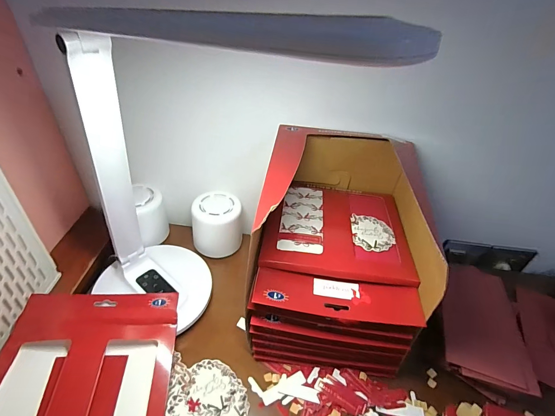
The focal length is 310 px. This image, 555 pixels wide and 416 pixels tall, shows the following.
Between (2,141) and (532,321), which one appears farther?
(532,321)

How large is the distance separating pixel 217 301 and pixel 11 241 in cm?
27.2

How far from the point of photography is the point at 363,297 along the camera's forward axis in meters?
0.37

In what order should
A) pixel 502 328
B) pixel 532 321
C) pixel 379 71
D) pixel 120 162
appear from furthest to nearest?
1. pixel 379 71
2. pixel 532 321
3. pixel 502 328
4. pixel 120 162

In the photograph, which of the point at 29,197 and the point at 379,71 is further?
the point at 379,71

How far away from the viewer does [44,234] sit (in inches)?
19.28

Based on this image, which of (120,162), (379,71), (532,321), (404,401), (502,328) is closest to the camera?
(120,162)

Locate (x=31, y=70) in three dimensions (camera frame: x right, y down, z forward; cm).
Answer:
(-34.7, -19.5, 44.3)

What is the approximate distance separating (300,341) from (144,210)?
0.32 m

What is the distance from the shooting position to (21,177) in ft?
1.46

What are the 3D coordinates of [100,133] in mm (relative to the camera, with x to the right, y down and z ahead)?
(-180, -76, 319)

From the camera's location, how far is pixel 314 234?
42.1 cm

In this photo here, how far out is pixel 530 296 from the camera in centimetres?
55.2

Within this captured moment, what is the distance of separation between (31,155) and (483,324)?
2.288 feet

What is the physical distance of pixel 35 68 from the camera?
45.1cm

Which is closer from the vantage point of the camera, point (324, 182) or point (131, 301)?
point (131, 301)

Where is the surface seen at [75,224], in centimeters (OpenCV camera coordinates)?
(-35.4, 3.0, 55.0)

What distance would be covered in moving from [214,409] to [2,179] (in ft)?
1.18

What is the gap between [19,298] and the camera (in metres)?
0.40

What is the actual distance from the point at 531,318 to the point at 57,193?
0.81 metres

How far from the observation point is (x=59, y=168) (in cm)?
51.9

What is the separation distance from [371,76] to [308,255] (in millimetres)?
604

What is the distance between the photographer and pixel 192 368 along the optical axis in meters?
0.40
